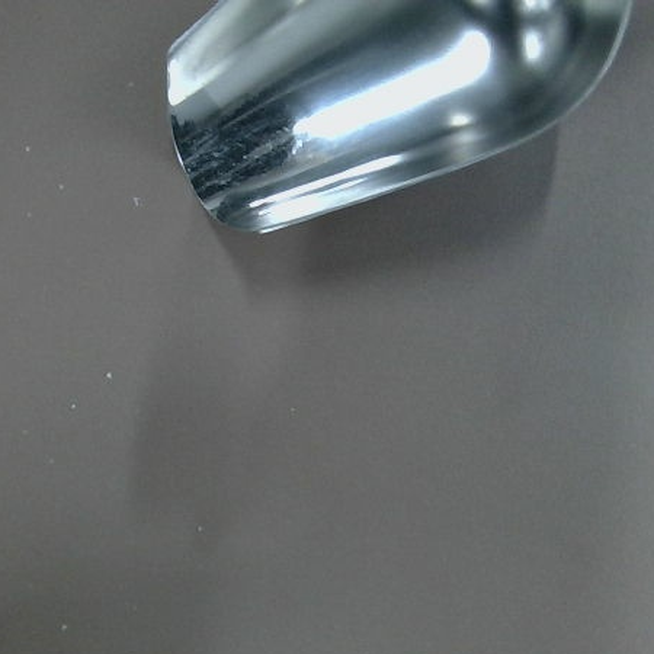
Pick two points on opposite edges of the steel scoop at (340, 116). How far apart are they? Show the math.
Physical size ≈ 12.4 cm
Opposite edges: (170, 116), (561, 116)
Apparent size = 561 - 170 = 391 px
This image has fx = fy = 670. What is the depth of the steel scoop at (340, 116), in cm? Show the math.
Distance = focal length · physical size / apparent size = 670 · 12.4 / 391 = 21.2 cm
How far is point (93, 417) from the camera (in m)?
0.233
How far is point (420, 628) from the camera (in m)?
0.225
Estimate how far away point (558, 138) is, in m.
0.237
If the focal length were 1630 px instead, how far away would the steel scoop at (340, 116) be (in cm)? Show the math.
Distance = focal length · physical size / apparent size = 1630 · 12.4 / 391 = 51.7 cm
